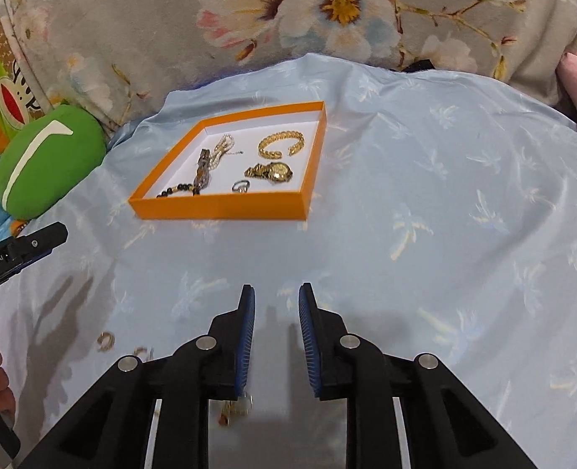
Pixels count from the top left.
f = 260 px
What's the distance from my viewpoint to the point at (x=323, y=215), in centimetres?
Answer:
22.1cm
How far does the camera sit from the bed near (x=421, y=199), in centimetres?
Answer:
21.1cm
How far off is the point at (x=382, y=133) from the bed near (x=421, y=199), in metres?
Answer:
0.114m
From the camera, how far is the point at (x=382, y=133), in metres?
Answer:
0.281m
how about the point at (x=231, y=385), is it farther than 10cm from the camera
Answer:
no
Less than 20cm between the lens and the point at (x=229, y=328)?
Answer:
yes
